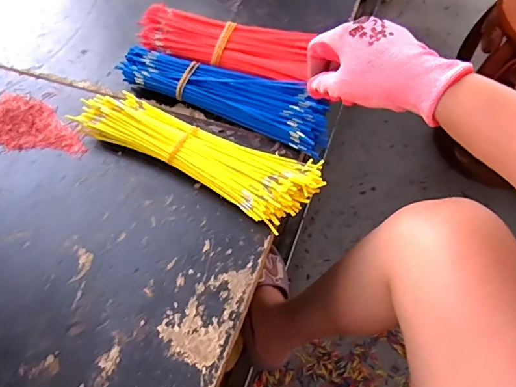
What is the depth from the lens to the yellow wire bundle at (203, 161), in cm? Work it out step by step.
Edges: (85, 99), (298, 212)
Physical size across the line of sight ≈ 25.1 cm
Size in pixels = √((298 − 85)² + (212 − 99)²) = 241 px
Focal length ≈ 430 px
Depth = focal length × physical size / size in pixels = 430 × 25.1 / 241 = 44.8 cm
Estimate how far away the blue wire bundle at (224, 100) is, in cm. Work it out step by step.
Edges: (127, 51), (327, 132)
Physical size across the line of sight ≈ 24.4 cm
Size in pixels = √((327 − 127)² + (132 − 51)²) = 216 px
Depth = focal length × physical size / size in pixels = 430 × 24.4 / 216 = 48.6 cm
